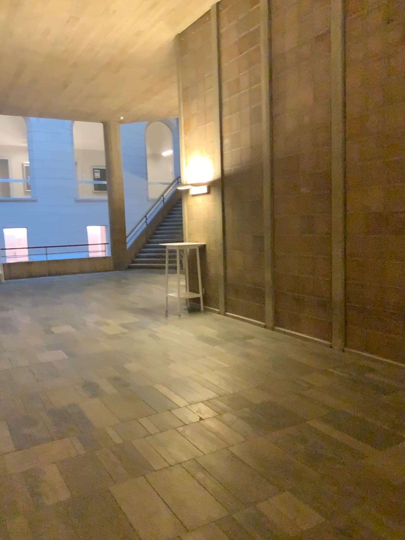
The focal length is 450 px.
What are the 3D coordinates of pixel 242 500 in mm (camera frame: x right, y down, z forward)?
(225, 1293, 2461)

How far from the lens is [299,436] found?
315 centimetres

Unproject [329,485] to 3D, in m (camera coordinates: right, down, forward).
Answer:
(0.73, 1.26, 2.57)

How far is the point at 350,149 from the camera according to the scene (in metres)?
4.84

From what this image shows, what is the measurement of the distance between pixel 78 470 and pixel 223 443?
0.97 m

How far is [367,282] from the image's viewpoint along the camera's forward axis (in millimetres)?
4738

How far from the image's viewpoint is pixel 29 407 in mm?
3775

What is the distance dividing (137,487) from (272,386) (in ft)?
5.99

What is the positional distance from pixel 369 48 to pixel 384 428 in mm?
3618

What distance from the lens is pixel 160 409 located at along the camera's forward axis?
12.1ft

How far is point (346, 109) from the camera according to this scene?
4879 millimetres

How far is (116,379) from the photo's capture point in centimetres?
436

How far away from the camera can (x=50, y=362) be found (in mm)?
4871

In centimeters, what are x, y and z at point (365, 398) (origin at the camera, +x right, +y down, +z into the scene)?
(137, 113, 377)

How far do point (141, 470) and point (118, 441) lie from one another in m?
0.44

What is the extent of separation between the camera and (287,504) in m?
2.41
